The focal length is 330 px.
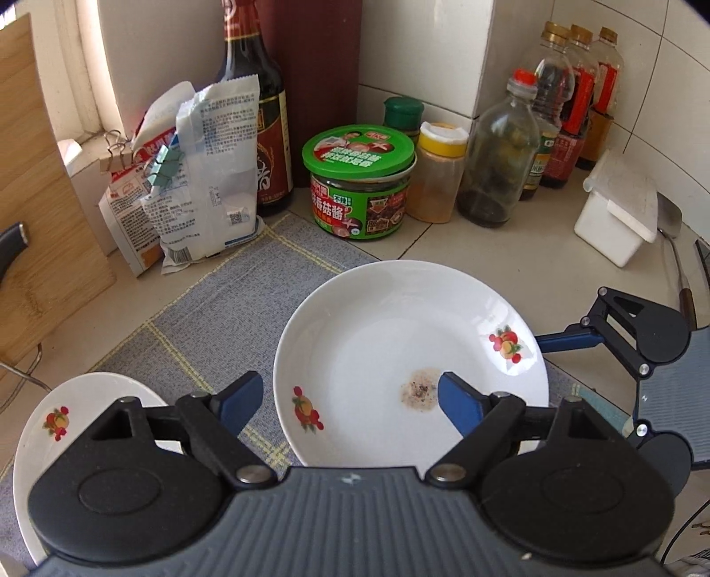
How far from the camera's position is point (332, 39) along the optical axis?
0.252 meters

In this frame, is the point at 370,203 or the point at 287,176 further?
the point at 287,176

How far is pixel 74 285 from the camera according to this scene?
187 millimetres

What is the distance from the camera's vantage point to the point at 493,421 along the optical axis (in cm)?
8.1

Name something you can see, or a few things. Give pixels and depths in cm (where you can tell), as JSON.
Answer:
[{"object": "wooden board", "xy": [40, 222]}, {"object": "white box", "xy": [617, 222], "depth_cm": 28.9}, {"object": "white plate", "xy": [400, 346], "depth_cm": 24.6}]

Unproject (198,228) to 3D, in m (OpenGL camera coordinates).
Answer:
(-0.135, 0.062, -0.265)

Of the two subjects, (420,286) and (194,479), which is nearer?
(194,479)

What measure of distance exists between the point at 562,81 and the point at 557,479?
0.402 metres

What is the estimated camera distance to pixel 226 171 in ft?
0.824

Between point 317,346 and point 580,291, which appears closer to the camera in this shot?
point 317,346

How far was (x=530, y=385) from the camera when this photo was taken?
0.198 meters

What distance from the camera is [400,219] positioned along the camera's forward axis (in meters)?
0.317

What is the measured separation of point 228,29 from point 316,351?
27.2cm

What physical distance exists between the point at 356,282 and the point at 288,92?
7.79 inches

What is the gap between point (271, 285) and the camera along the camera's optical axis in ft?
0.918

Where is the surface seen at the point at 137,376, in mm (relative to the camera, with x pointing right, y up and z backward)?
(-172, -62, -221)

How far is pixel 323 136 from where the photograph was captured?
0.299m

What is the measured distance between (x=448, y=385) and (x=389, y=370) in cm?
10.5
